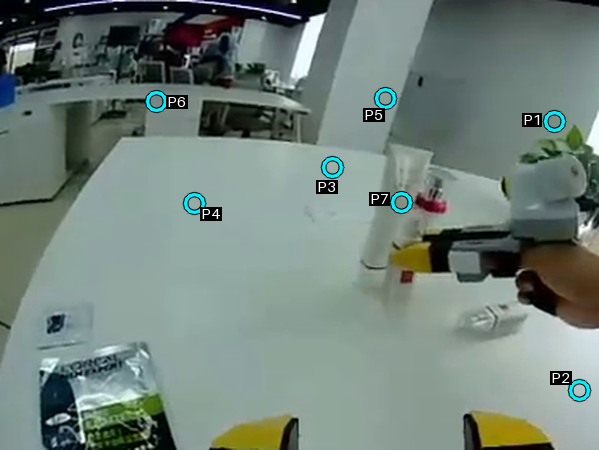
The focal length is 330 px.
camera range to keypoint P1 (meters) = 1.942
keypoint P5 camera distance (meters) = 2.744
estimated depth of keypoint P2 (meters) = 0.259
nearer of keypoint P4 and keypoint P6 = keypoint P4
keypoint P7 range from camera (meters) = 0.362
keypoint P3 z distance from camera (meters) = 0.914
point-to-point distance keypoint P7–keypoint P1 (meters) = 2.537
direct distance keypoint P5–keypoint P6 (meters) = 1.893
